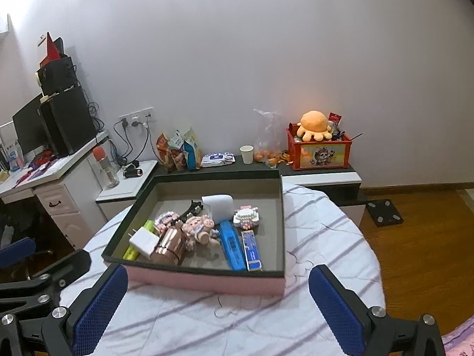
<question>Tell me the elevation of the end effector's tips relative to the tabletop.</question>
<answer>Approximately 16.9 cm.</answer>
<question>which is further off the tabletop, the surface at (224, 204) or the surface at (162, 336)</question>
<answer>The surface at (224, 204).</answer>
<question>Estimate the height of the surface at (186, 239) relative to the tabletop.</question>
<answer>Approximately 2.5 cm.</answer>
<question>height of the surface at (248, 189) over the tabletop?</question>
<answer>Approximately 1.8 cm.</answer>
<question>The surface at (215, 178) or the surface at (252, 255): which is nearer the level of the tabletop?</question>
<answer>The surface at (252, 255).</answer>
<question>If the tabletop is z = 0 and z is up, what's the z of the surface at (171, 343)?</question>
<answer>Approximately 0.0 cm.</answer>
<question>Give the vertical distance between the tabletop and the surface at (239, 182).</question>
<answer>Approximately 3.3 cm.</answer>
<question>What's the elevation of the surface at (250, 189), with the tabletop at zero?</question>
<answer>Approximately 1.8 cm.</answer>
